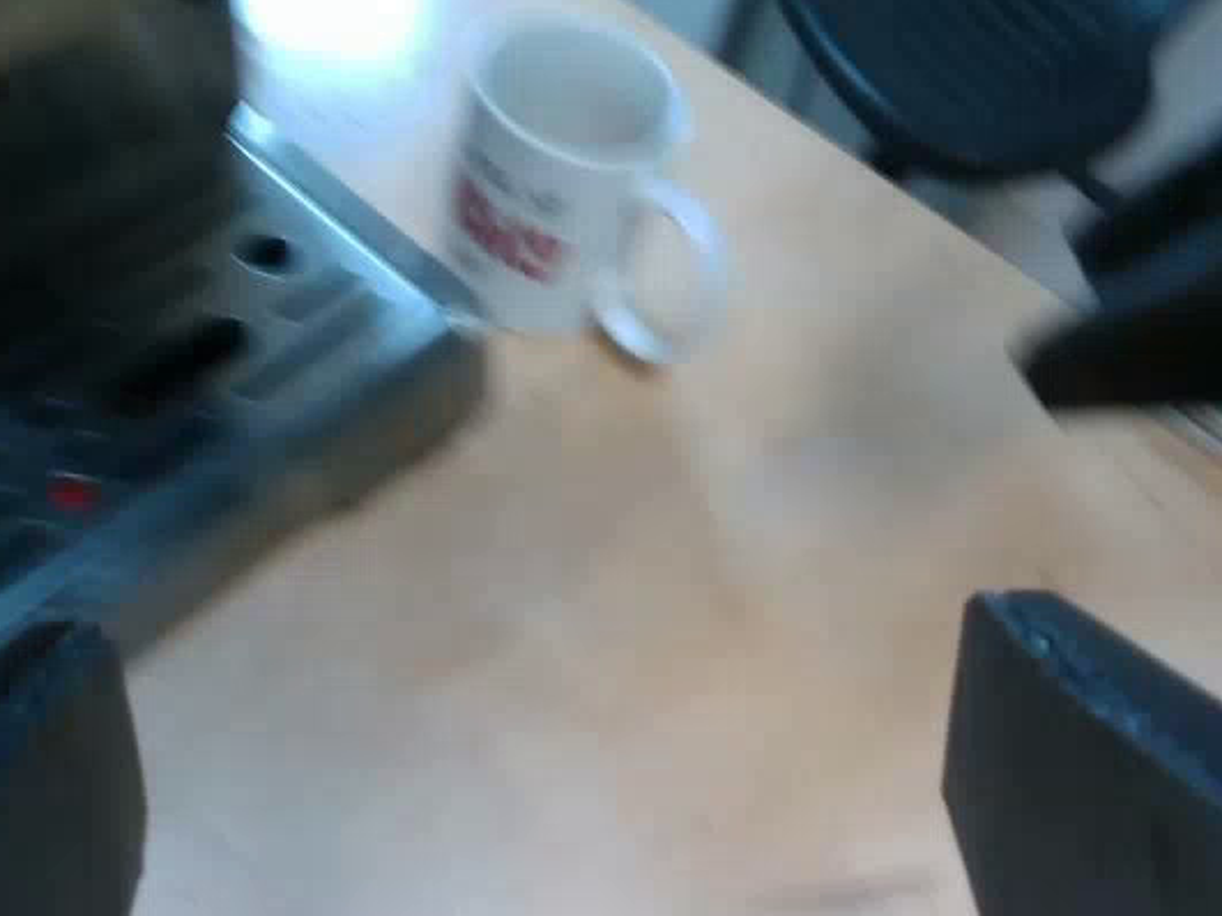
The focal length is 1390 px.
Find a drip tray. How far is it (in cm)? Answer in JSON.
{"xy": [111, 461], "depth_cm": 41.4}
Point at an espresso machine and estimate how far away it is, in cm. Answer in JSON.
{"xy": [86, 339], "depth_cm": 43.9}
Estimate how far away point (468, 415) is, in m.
0.508
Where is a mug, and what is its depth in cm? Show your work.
Location: (576, 120)
Endpoints: (571, 332), (627, 34)
Apparent size = √((627 − 571)² + (332 − 34)²) = 303 px
True size ≈ 11.7 cm
Distance from the camera = focal length × true size / apparent size = 1390 × 11.7 / 303 = 53.7 cm
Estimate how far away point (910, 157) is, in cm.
102.4
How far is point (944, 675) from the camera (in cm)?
49.8
